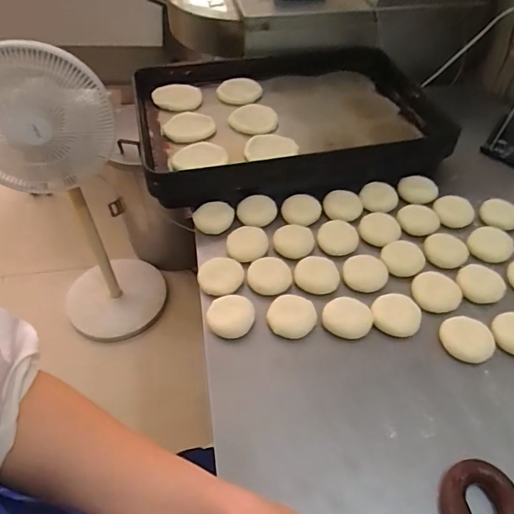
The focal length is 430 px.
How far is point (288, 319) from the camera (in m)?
0.614
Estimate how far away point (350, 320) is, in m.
0.608
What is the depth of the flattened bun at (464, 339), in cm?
60.4
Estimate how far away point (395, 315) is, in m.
0.618
